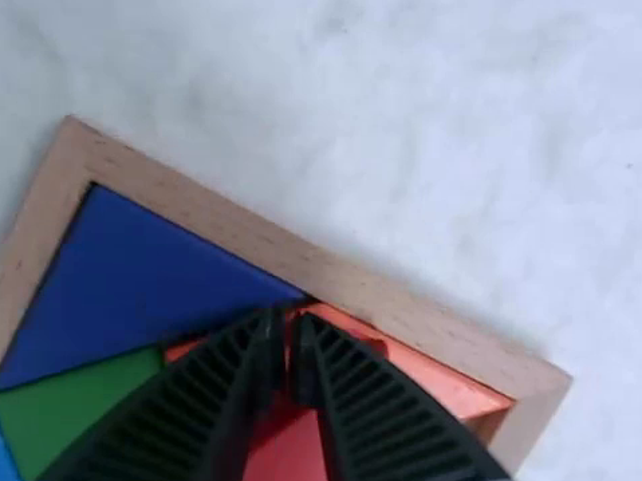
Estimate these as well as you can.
the spot at pixel column 86, row 225 ↔ the spot at pixel column 631, row 10 distance (millimeters) = 123
the spot at pixel column 308, row 205 ↔ the spot at pixel column 499, row 40 distance (millimeters) = 53
the spot at pixel column 397, row 456 ↔ the spot at pixel column 105, row 146 distance (millimeters) = 79
depth reading for the spot at pixel column 86, row 225 (millimeters) = 119
distance from camera to the spot at pixel column 308, row 205 (millimeters) = 131
farther from camera (the spot at pixel column 397, row 456 vs the spot at pixel column 216, row 69) = spot at pixel column 216, row 69
the spot at pixel column 499, row 40 z-depth (millimeters) = 130
the spot at pixel column 105, row 146 depth estimate (millimeters) = 118
